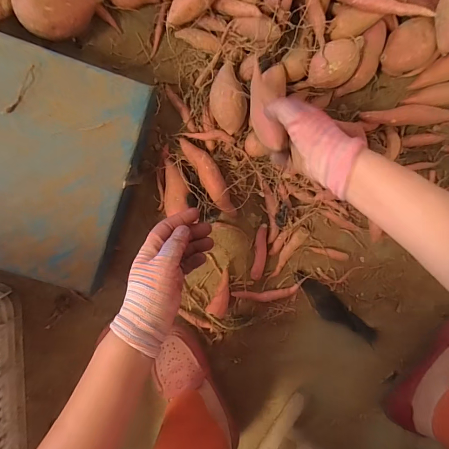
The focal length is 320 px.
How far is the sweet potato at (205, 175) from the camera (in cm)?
50.0
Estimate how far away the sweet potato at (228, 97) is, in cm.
46.7
